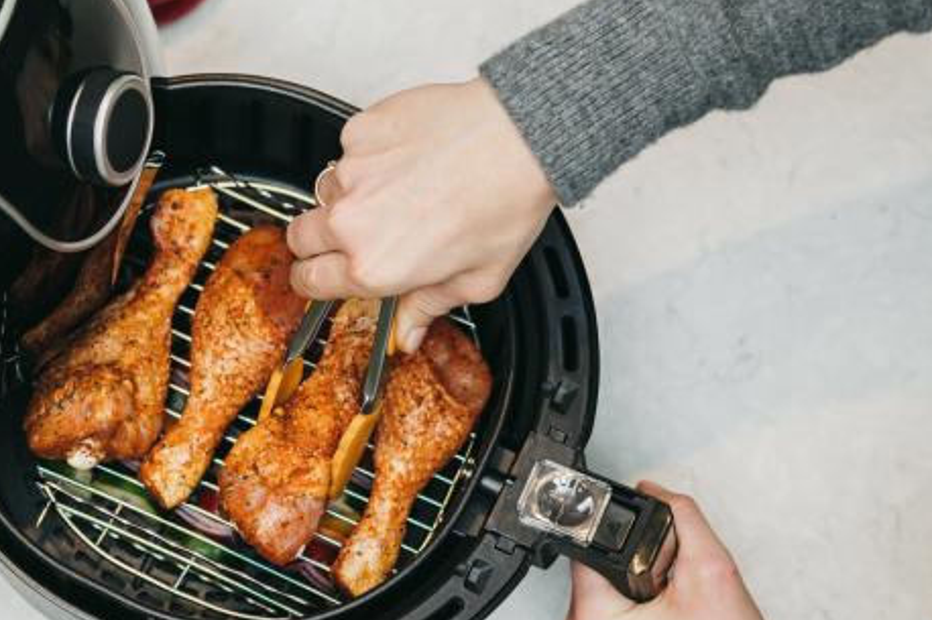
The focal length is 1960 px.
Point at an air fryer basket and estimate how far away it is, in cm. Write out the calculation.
Pixel: (218, 578)
Edges: (11, 578), (585, 303)
Size in pixels = √((585 − 11)² + (578 − 303)²) = 636 px
Real size ≈ 23.4 cm
Distance from the camera = focal length × real size ÷ size in pixels = 1960 × 23.4 ÷ 636 = 72.1 cm
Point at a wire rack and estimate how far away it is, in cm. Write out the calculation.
Pixel: (196, 529)
Edges: (196, 618), (253, 179)
Size in pixels = √((253 − 196)² + (618 − 179)²) = 443 px
Real size ≈ 17.2 cm
Distance from the camera = focal length × real size ÷ size in pixels = 1960 × 17.2 ÷ 443 = 76.1 cm
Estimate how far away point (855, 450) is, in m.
0.828
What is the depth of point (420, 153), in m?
0.674
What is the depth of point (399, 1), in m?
0.889
